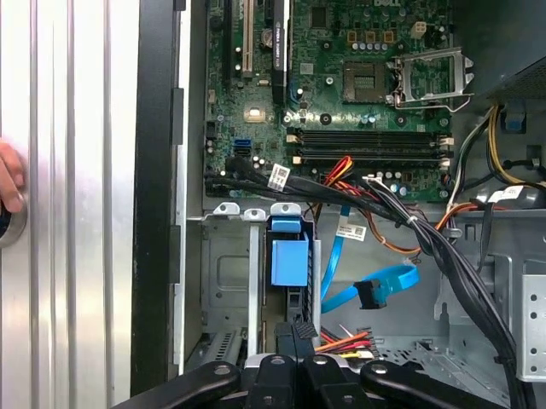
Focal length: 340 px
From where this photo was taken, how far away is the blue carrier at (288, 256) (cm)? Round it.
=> 19 cm.
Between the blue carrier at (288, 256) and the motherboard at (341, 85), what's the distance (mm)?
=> 216 mm.
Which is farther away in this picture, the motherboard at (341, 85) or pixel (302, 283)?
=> The motherboard at (341, 85).
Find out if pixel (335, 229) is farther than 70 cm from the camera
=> No.
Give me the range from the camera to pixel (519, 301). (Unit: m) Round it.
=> 0.19 m.
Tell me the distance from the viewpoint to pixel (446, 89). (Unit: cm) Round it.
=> 33 cm.
